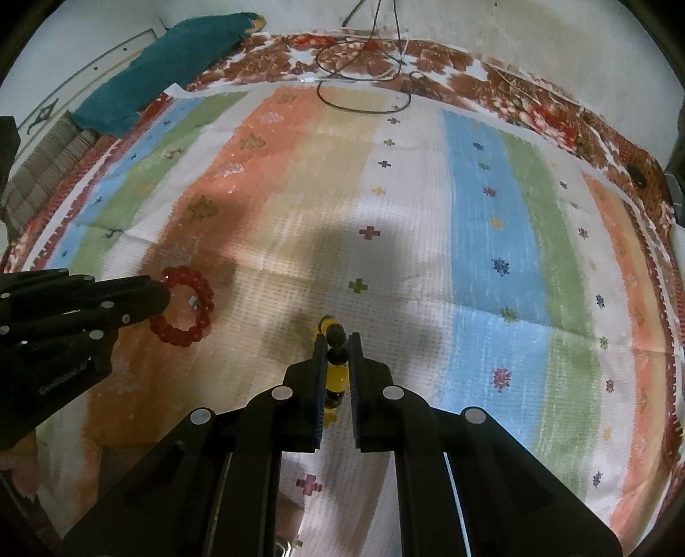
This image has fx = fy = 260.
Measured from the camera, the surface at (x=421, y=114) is 0.372 meters away.
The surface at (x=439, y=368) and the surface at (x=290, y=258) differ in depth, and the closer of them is the surface at (x=439, y=368).
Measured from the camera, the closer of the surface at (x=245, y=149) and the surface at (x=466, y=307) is the surface at (x=466, y=307).
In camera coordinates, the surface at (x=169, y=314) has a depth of 0.207 meters.
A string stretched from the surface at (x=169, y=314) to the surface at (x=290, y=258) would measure 0.129 meters.
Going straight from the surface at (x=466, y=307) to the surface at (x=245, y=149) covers 0.333 meters.
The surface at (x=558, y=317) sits 0.209 meters from the camera.
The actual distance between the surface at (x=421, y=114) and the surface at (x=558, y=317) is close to 0.375 meters.
